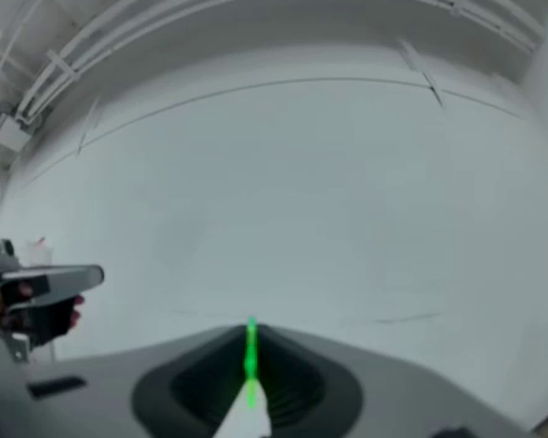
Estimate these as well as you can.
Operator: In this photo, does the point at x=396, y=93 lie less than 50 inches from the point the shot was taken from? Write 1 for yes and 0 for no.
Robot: 1
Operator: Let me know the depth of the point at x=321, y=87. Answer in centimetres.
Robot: I'd estimate 83 centimetres.
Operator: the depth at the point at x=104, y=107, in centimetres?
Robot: It's 121 centimetres away.
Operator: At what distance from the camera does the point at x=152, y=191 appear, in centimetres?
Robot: It's 78 centimetres away.
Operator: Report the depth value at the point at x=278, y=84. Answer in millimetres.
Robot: Roughly 866 millimetres.
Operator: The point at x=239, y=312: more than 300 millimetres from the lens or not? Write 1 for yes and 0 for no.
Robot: 1
